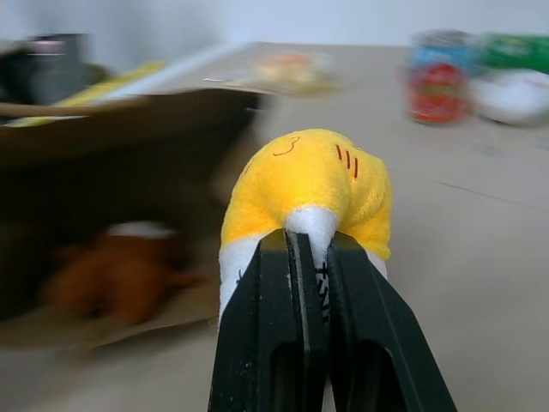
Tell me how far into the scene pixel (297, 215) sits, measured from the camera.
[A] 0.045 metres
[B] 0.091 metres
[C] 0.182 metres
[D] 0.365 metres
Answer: [B] 0.091 metres
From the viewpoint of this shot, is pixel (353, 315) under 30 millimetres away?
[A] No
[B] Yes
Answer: [A] No
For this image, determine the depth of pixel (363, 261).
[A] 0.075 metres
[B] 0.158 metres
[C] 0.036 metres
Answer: [A] 0.075 metres
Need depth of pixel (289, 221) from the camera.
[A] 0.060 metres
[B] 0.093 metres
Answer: [B] 0.093 metres
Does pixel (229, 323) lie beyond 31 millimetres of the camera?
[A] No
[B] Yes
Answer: [B] Yes
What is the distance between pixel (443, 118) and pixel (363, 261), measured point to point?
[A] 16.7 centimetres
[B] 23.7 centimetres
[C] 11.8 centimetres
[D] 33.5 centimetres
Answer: [D] 33.5 centimetres
